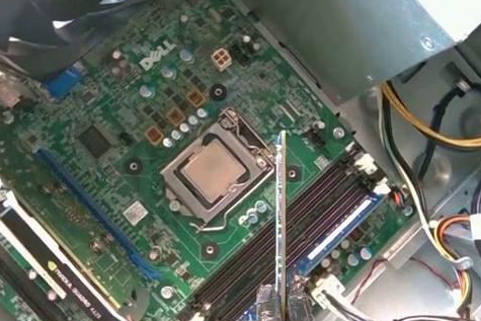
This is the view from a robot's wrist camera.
**the depth at the CPU socket?
(1) 76 cm
(2) 45 cm
(3) 27 cm
(4) 16 cm**
3

**Work out how far the green motherboard is from the camera's viewpoint.
(1) 40 cm
(2) 18 cm
(3) 60 cm
(4) 27 cm**
4

**Determine the physical width of the CPU socket.
(1) 1 cm
(2) 2 cm
(3) 4 cm
(4) 7 cm**
4

